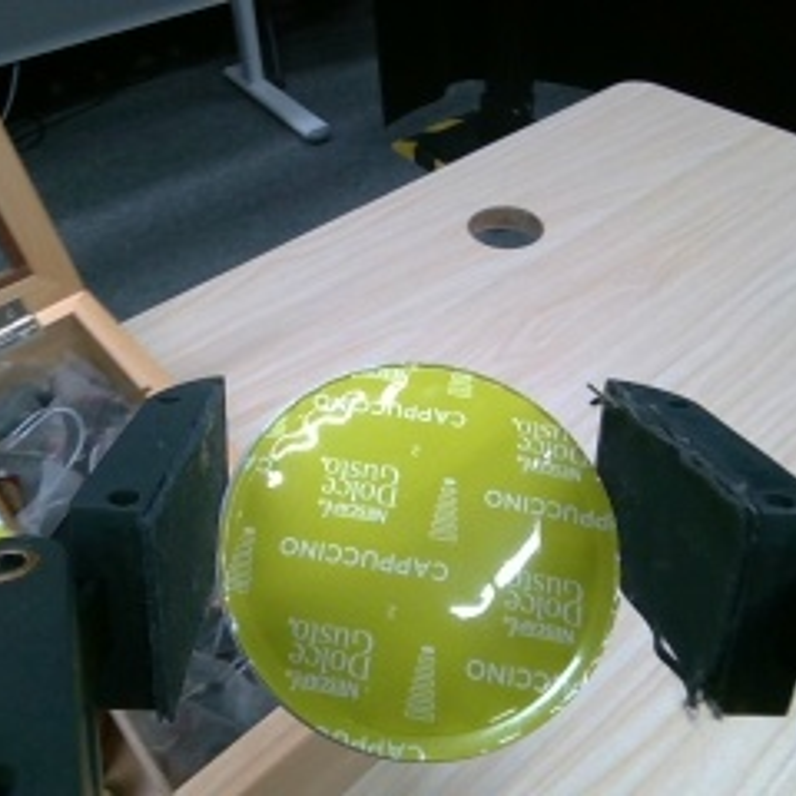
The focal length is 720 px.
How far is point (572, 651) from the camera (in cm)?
8.3
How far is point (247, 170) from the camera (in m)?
1.786
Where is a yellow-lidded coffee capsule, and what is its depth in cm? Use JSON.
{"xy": [422, 545], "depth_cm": 8.6}
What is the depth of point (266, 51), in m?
2.050
